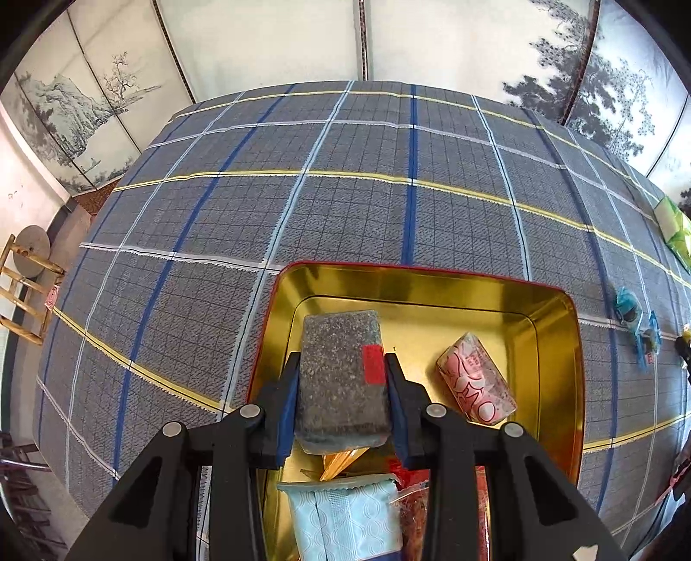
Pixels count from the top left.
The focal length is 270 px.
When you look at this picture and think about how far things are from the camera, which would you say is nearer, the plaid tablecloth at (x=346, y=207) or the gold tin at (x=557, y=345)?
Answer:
gold tin
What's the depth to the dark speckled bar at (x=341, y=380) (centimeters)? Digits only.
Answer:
9.9
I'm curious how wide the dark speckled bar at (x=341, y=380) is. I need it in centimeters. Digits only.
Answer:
3.4
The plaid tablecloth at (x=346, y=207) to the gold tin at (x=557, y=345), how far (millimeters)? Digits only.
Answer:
192
